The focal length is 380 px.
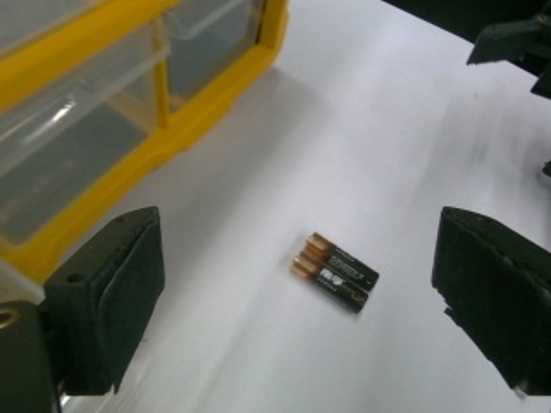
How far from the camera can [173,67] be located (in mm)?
220

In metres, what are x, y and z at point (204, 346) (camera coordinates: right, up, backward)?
(-0.040, -0.078, -0.206)

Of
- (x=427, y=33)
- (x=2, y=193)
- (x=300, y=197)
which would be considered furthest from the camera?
(x=427, y=33)

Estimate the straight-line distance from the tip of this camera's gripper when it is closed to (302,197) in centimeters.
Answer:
15.7

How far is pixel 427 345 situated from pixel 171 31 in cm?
23.2

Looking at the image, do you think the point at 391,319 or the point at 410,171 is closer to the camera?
the point at 391,319

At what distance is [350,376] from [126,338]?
0.179 metres

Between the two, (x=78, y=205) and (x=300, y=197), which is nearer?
(x=78, y=205)

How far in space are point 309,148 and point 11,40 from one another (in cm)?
20.5

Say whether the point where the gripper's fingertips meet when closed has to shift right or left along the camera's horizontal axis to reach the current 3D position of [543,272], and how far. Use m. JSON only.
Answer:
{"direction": "right", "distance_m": 0.040}

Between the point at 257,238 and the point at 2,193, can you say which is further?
the point at 257,238

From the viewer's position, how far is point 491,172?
32.3 centimetres

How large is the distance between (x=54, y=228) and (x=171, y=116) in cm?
10.3

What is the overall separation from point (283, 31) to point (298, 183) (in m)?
0.128

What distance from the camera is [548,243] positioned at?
0.971 feet

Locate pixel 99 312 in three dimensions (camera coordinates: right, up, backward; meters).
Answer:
(-0.028, -0.017, -0.058)

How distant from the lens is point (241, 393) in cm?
19.8

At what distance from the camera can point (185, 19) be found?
18.8 centimetres

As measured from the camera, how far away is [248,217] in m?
0.252

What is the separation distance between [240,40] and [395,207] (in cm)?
17.0

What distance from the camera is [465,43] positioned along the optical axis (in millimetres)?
413

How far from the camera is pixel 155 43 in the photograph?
6.92 inches

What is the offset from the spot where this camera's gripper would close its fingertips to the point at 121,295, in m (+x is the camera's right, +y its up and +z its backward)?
(-0.033, -0.008, 0.048)

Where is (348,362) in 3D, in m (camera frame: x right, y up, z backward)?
(0.042, -0.091, -0.219)

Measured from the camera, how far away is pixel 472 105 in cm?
36.2

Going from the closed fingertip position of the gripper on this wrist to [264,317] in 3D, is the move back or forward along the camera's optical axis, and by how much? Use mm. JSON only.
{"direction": "forward", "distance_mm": 108}

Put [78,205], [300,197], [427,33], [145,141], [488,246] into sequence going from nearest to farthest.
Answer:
[488,246], [78,205], [145,141], [300,197], [427,33]
